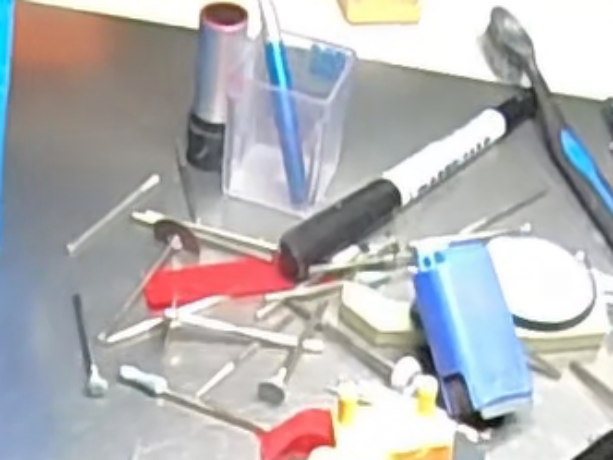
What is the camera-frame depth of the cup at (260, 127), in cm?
37.8
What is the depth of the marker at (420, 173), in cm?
39.0
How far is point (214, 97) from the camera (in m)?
0.370
